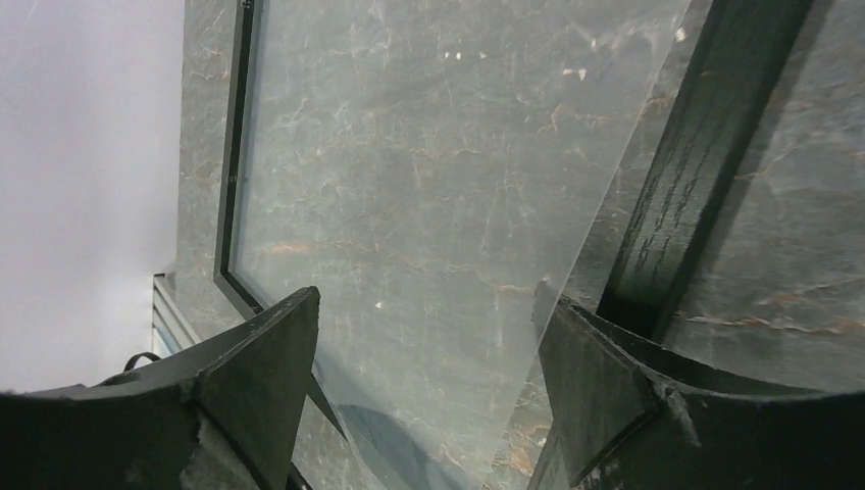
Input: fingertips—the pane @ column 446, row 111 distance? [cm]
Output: 9 centimeters
